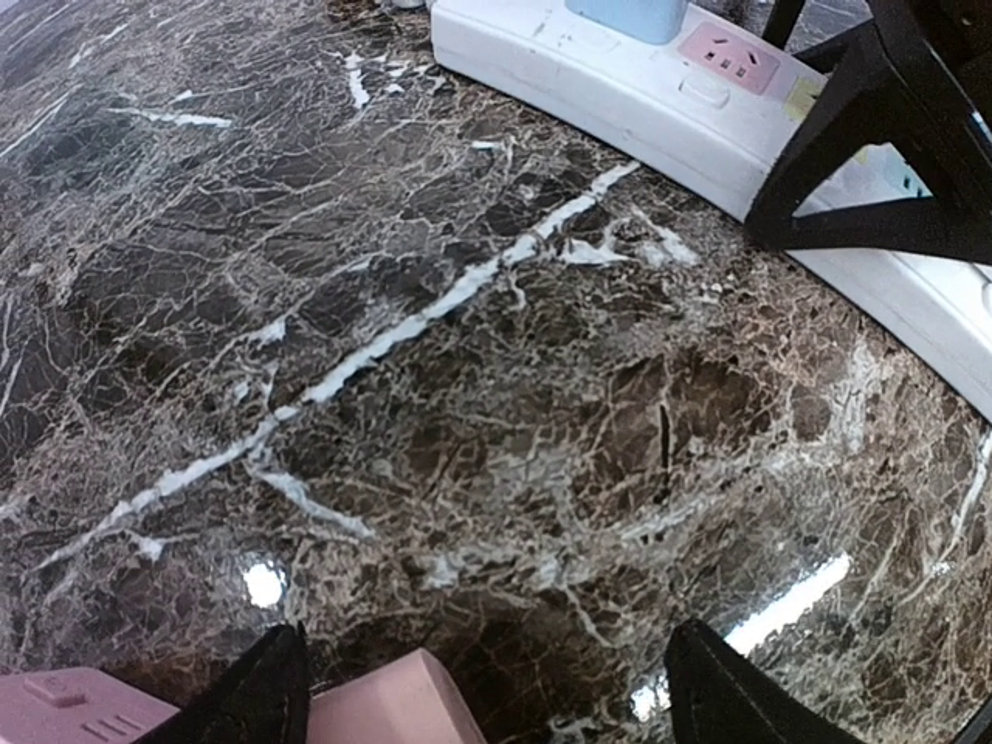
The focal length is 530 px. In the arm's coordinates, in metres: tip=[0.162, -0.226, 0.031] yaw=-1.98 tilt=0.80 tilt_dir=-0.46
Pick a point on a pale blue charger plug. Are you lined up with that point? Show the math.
Pale blue charger plug: at (653, 22)
Spot straight below the gripper: (489, 641)
Offset right in the picture ≈ 0.057 m
Offset up in the picture ≈ 0.178 m
Picture right, in the arm's axes = (cos(yaw), sin(yaw)) = (cos(-1.98), sin(-1.98)) = (-0.398, -0.917)
Picture up, in the arm's axes = (-sin(yaw), cos(yaw)) = (0.917, -0.398)
Move = offset right × picture right + offset up × picture up = 0.057 × (-0.398, -0.917) + 0.178 × (0.917, -0.398) = (0.141, -0.123) m
Goal = tip + move = (0.162, -0.226) + (0.141, -0.123) = (0.303, -0.349) m
Distance to move = √(0.141² + (-0.123)²) = 0.187 m
Lined up (within 0.02 m)? 0.187 ≥ 0.02, so no
